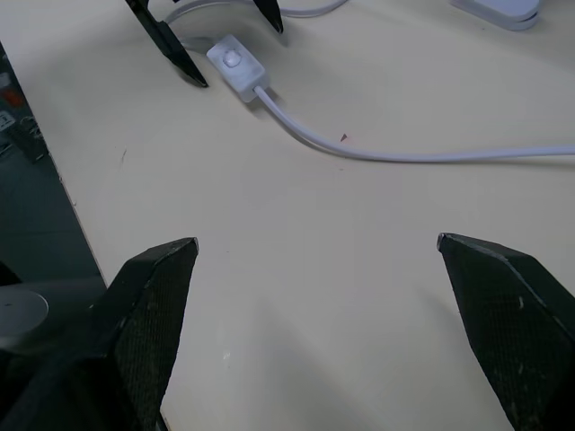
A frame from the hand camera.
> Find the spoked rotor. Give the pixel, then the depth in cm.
not in frame
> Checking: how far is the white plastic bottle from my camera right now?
not visible
